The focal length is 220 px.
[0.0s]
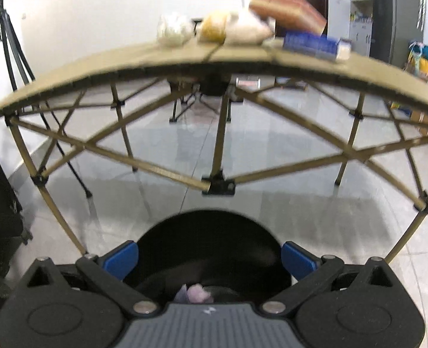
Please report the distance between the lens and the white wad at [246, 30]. 22.3 centimetres or so.
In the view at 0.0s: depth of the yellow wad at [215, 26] About 27.8 centimetres.
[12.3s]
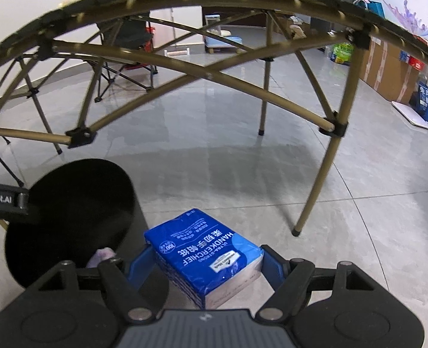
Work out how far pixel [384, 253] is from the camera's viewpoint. Estimated at 46.3 centimetres.
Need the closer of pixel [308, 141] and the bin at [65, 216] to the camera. The closer one is the bin at [65, 216].
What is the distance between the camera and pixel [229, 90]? That's 111.4 centimetres.
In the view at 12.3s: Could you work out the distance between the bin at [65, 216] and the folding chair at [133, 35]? approx 124.2 centimetres
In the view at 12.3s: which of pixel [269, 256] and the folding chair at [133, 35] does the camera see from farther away It would be the folding chair at [133, 35].
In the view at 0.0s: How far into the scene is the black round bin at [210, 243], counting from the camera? Close to 37.0 centimetres.
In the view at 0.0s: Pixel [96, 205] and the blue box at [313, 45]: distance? ~80.6 centimetres
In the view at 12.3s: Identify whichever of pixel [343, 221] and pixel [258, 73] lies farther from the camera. pixel [258, 73]
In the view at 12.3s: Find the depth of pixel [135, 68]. The depth is 146.8 centimetres.
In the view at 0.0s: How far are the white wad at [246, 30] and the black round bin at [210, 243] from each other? Close to 33.3 centimetres.
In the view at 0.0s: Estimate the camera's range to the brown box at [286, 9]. 19.0 centimetres or so.
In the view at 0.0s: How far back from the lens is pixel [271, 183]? Roughly 78.9 centimetres from the viewpoint.
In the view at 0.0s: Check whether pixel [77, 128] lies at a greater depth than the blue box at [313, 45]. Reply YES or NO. YES
